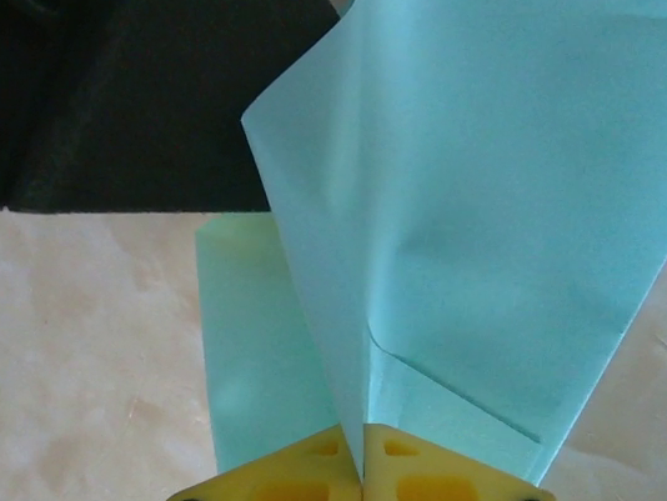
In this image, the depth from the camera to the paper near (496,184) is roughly 109 mm.
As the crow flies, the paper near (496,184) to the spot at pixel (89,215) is 113 mm.
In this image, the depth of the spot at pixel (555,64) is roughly 109 mm.
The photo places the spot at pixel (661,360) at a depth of 94 mm.
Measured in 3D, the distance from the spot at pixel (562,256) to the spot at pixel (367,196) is 45 mm.
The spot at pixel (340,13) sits 130 mm from the camera.
